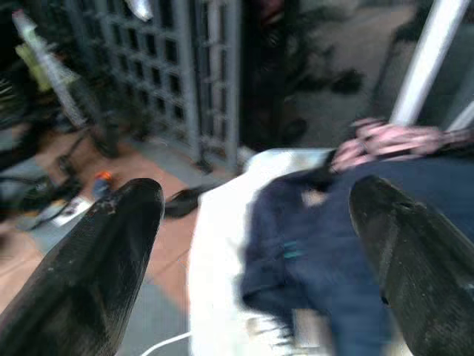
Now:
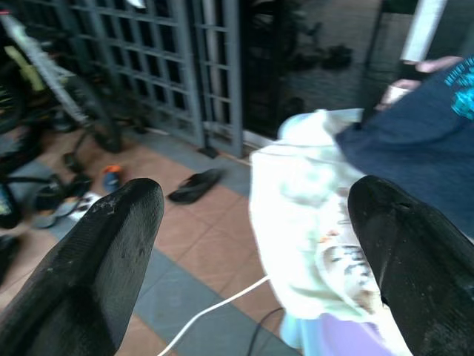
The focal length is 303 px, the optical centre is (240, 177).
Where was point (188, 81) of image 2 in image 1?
[188, 94]
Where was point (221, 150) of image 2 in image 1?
[216, 167]
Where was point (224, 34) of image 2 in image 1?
[225, 52]
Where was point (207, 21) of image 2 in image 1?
[210, 37]
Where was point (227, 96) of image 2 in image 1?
[224, 112]
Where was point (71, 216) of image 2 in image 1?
[55, 221]
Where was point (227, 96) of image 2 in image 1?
[225, 112]
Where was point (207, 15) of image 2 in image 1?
[210, 31]
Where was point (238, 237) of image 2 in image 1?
hidden
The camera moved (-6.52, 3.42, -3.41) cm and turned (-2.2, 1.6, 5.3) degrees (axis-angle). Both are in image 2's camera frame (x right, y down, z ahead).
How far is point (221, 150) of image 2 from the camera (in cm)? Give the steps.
In image 1: (216, 167)
Lens distortion: small
Without the rotation = (216, 167) rotated by (2.2, -1.6, -5.3) degrees = (206, 158)
Shift in x = 206 - 221 = -15 px
Pixels from centre = 206 - 240 = -34 px
Depth = (focal length · move right - pixels from centre · move ahead) / shift = (303 · (-6.52) - (-34) · (-3.41)) / (-15) = (-1975.56 - 115.94) / (-15) = -2091.5 / (-15) = 139.4 cm
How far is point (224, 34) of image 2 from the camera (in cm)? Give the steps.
In image 1: (225, 52)
Lens distortion: small
Without the rotation = (225, 52) rotated by (2.2, -1.6, -5.3) degrees = (204, 40)
Shift in x = 204 - 224 = -20 px
Pixels from centre = 204 - 240 = -36 px
Depth = (focal length · move right - pixels from centre · move ahead) / shift = (303 · (-6.52) - (-36) · (-3.41)) / (-20) = (-1975.56 - 122.76) / (-20) = -2098.32 / (-20) = 104.9 cm
